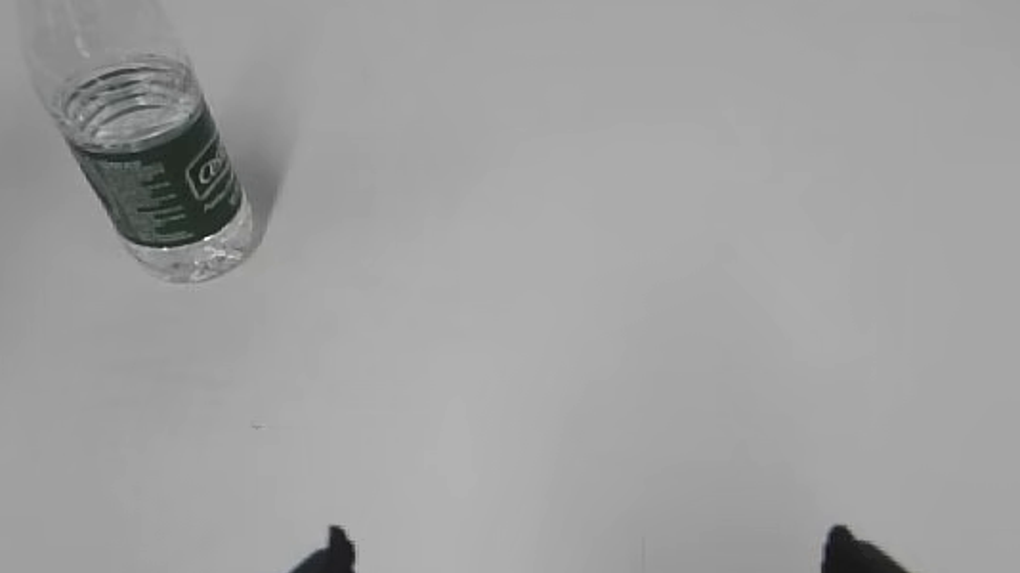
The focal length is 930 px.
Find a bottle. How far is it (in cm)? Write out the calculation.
Position in the image: (111, 73)
Edges: (72, 153), (199, 90)
Apparent size = √((199 - 72)² + (153 - 90)²) = 142 px
Physical size ≈ 5.7 cm
Distance from the camera = focal length × physical size / apparent size = 930 × 5.7 / 142 = 37.3 cm
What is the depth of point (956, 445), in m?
0.40
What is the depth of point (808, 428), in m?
0.40
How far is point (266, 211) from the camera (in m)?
0.48
